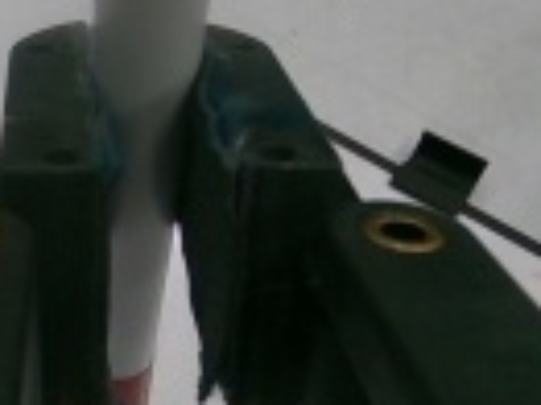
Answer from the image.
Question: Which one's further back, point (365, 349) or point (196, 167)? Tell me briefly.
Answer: Point (196, 167).

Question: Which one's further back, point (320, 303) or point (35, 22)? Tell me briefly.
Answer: Point (35, 22).

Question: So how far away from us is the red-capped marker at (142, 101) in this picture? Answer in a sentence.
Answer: That's 3.8 inches.

